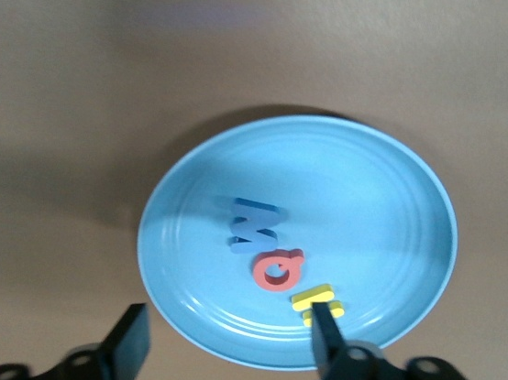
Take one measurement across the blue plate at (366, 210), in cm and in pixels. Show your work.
Real size: about 19.3 cm
Edges: (146, 287), (446, 194)
Size in pixels = sqrt((446 - 146)^2 + (287 - 194)^2) = 314 px
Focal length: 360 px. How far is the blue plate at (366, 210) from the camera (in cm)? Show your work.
Depth = focal length * real size / size in pixels = 360 * 19.3 / 314 = 22.1 cm
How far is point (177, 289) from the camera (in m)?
0.247
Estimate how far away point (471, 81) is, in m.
0.195
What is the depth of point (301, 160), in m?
0.209
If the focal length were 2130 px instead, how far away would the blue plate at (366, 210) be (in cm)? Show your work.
Depth = focal length * real size / size in pixels = 2130 * 19.3 / 314 = 130.9 cm
